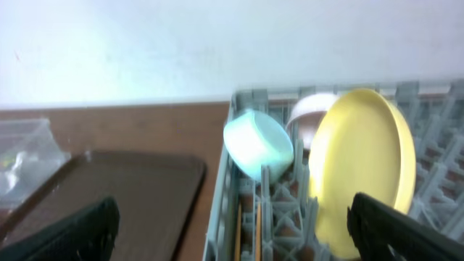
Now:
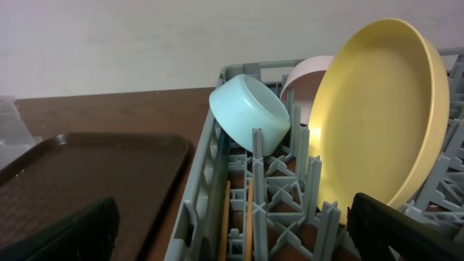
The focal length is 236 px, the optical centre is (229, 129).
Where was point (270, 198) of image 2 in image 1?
[275, 223]
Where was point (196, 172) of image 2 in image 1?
[216, 206]
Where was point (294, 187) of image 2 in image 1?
[296, 212]
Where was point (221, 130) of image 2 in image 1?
[233, 162]
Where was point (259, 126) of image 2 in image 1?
[267, 162]
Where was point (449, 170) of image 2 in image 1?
[431, 200]
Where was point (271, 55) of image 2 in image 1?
[278, 75]
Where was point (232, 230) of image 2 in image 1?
[243, 252]
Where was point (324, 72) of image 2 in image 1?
[324, 113]
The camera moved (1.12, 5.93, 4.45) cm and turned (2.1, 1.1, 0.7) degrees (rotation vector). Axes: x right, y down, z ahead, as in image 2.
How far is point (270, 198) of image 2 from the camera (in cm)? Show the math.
In image 1: (275, 223)
Lens distortion: small
Corrected for the turn = (275, 223) rotated by (-2.1, -1.1, -0.7) degrees = (272, 232)
Parallax in y = 232 - 198 = 34 px
Pixels from centre = 232 - 129 = 103 px
Depth = (focal length * move down - pixels from centre * move ahead) / parallax = (236 * 5.93 - 103 * 4.45) / 34 = (1399.48 - 458.35) / 34 = 941.13 / 34 = 27.7 cm
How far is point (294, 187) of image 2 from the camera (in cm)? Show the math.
In image 1: (296, 212)
Lens distortion: small
Corrected for the turn = (296, 212) rotated by (-2.1, -1.1, -0.7) degrees = (293, 221)
Parallax in y = 221 - 187 = 34 px
Pixels from centre = 221 - 129 = 92 px
Depth = (focal length * move down - pixels from centre * move ahead) / parallax = (236 * 5.93 - 92 * 4.45) / 34 = (1399.48 - 409.4) / 34 = 990.08 / 34 = 29.1 cm
